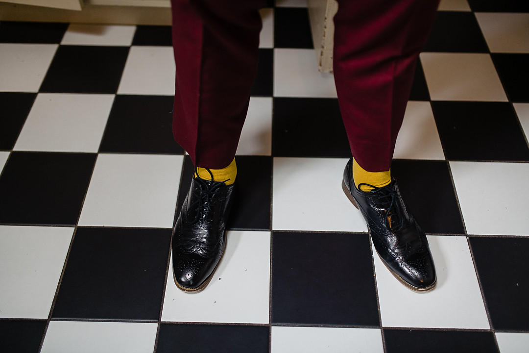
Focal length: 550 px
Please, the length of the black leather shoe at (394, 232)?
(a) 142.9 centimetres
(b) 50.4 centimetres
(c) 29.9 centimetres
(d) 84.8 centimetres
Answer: (c)
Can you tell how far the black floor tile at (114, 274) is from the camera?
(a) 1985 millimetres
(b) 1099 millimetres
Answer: (b)
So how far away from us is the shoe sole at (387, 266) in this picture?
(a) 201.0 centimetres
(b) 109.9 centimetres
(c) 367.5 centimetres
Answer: (b)
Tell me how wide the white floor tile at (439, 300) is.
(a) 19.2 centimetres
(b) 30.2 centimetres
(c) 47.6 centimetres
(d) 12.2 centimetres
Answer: (a)
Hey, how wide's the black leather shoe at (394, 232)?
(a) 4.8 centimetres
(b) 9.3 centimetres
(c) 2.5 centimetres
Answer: (b)
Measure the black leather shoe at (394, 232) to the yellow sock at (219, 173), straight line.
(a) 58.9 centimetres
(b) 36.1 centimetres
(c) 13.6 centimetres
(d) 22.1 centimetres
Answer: (b)
